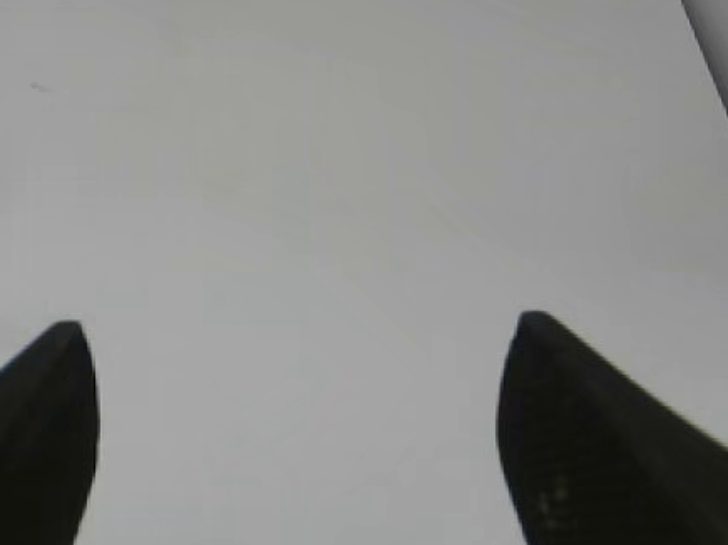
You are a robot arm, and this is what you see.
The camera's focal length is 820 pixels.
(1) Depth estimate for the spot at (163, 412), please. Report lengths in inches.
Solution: Roughly 13.6 in.
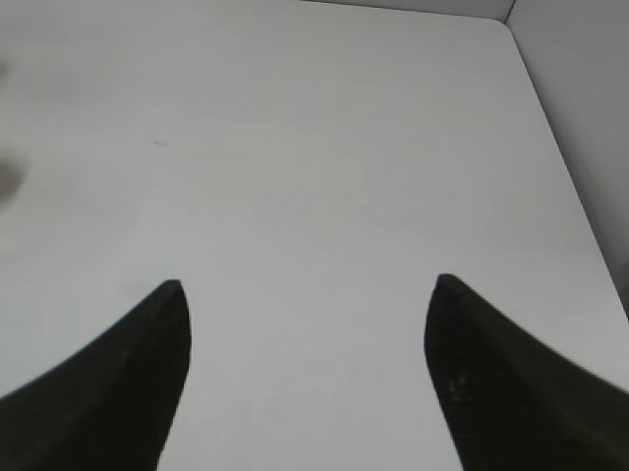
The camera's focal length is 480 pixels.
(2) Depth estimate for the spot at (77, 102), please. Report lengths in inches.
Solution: Roughly 18.5 in.
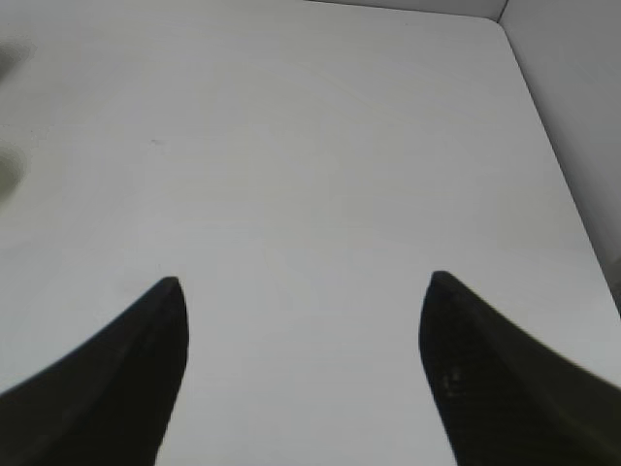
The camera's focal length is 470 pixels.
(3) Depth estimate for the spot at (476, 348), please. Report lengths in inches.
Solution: Roughly 3.6 in.
